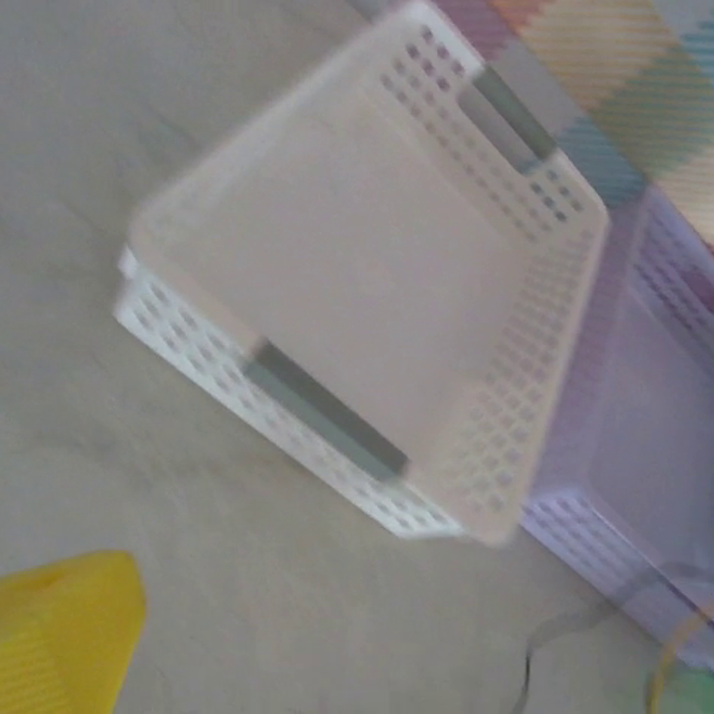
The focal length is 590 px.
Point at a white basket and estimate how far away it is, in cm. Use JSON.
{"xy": [359, 237], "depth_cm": 38.3}
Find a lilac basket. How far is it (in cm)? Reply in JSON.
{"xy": [670, 464], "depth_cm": 52.9}
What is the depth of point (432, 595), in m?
0.330
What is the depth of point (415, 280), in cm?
40.2
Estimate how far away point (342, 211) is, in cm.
38.1
